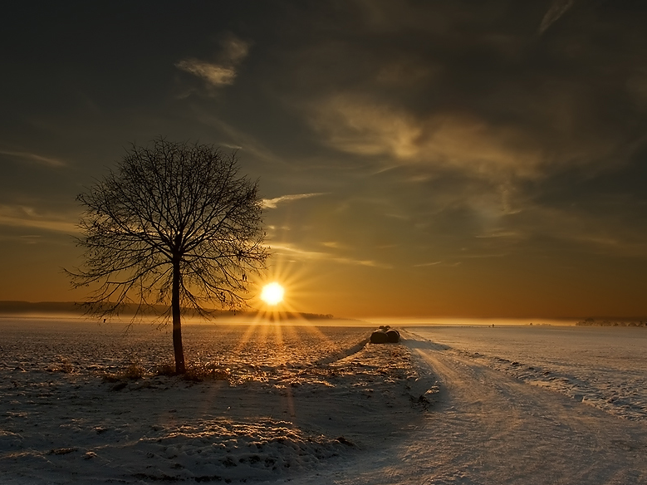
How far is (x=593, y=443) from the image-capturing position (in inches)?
460

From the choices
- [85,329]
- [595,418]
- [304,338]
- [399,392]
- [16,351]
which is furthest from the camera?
[85,329]

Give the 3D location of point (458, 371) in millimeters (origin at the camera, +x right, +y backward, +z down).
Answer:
(7196, -26402, 6901)

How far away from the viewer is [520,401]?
56.7 feet

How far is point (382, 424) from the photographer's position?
14106 millimetres

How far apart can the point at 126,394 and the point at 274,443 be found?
8.60 metres

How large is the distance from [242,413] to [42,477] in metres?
5.81

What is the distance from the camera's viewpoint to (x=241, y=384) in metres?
19.4

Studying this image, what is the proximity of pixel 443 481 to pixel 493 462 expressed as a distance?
1712mm

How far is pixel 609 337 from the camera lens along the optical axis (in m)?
71.5

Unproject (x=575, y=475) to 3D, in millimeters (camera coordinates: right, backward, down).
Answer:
(4717, -9285, 4379)

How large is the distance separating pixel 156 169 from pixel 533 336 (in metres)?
66.8

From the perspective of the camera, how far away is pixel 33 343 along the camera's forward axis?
43.1 metres

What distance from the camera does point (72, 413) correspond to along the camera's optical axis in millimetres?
14384

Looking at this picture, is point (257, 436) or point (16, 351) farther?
point (16, 351)

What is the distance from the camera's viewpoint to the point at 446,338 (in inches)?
2639

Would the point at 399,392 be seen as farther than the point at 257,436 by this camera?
Yes

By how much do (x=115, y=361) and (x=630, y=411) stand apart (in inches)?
993

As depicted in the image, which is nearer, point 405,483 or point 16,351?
point 405,483

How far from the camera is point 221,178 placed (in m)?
22.1

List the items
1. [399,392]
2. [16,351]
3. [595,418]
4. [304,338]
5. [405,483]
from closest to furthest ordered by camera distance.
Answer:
[405,483]
[595,418]
[399,392]
[16,351]
[304,338]

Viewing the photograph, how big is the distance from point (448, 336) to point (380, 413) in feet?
197

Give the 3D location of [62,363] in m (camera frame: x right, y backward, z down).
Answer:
(-14.11, -26.68, 6.56)
